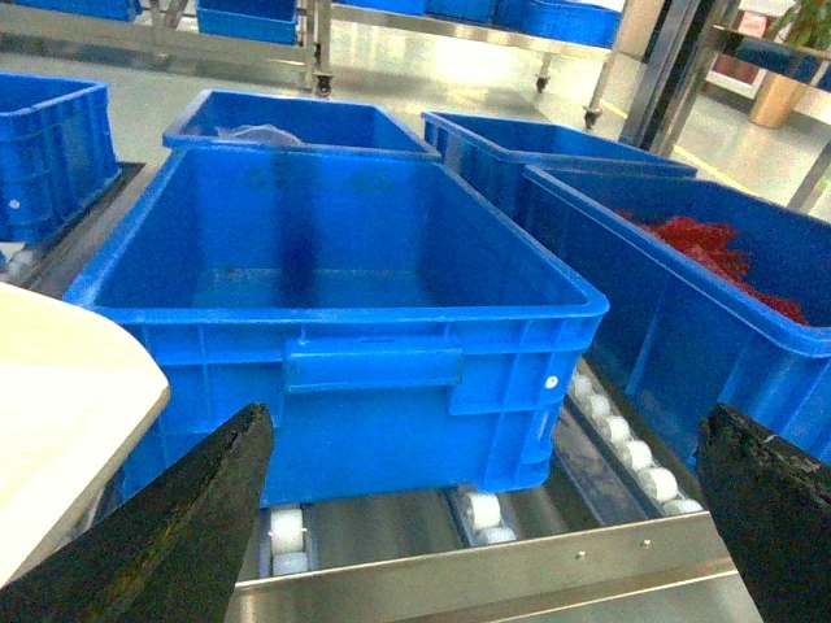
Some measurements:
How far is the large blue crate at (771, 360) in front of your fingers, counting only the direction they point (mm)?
248 millimeters
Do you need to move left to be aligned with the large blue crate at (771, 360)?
Nope
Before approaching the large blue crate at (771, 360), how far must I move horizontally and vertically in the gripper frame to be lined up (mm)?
246 millimeters right and 149 millimeters down
